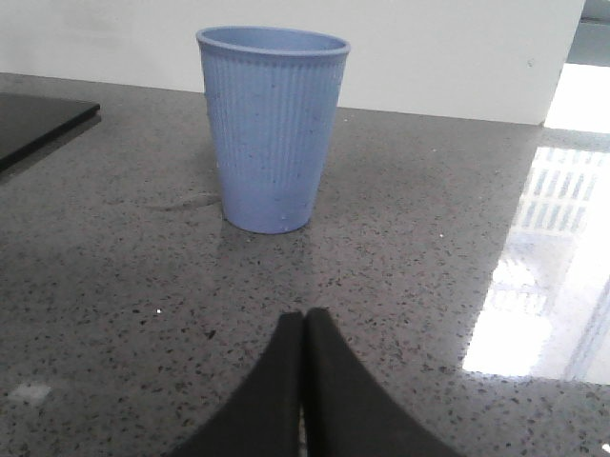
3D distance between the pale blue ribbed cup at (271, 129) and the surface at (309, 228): 3.0 in.
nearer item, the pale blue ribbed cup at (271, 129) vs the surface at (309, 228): The pale blue ribbed cup at (271, 129).
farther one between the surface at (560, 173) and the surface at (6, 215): The surface at (560, 173).
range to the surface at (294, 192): 10.6 in.
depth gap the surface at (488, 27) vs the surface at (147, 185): 6.4 in.
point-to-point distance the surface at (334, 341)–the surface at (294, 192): 7.1 in.
